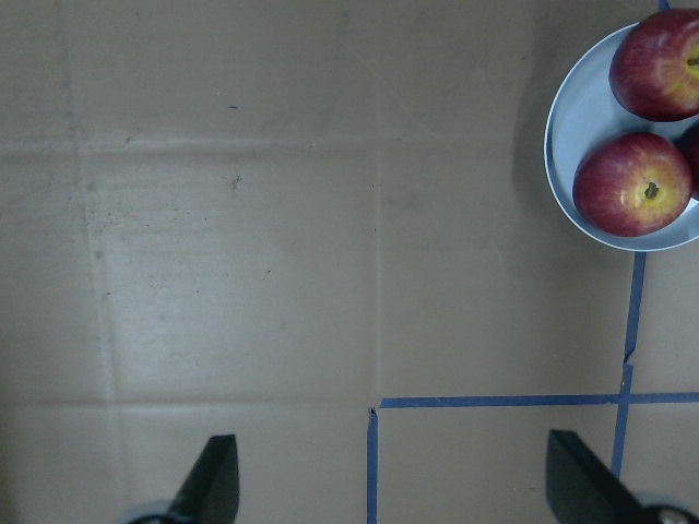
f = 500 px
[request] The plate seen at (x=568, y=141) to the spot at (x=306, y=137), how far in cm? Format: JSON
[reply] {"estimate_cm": 21.8}
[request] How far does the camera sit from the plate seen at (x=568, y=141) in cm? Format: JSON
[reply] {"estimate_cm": 41.8}
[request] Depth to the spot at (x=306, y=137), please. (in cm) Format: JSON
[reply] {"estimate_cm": 42.1}
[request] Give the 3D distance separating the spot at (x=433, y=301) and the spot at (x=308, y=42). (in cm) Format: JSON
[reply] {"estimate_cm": 24.3}
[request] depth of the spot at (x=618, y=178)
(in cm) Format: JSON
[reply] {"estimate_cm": 36.5}
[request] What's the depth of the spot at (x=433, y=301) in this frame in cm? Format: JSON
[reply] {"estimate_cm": 45.2}
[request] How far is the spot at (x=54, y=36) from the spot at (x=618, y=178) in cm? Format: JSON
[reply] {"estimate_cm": 45.0}
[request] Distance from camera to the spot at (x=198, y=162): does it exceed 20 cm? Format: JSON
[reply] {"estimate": true}
